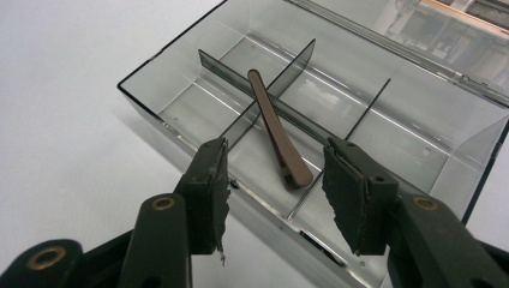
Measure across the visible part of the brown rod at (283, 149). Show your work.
True size ≈ 7.1 cm
Endpoints: (251, 86), (303, 186)
Apparent size = sqrt((303 - 251)^2 + (186 - 86)^2) = 113 px
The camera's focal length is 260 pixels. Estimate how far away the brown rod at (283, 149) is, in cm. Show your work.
Distance from the camera = focal length * true size / apparent size = 260 * 7.1 / 113 = 16.3 cm
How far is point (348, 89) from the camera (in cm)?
19.5
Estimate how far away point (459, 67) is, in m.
0.210
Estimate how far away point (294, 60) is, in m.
0.182
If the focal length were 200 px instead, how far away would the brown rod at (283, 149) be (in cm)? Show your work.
Distance from the camera = focal length * true size / apparent size = 200 * 7.1 / 113 = 12.6 cm
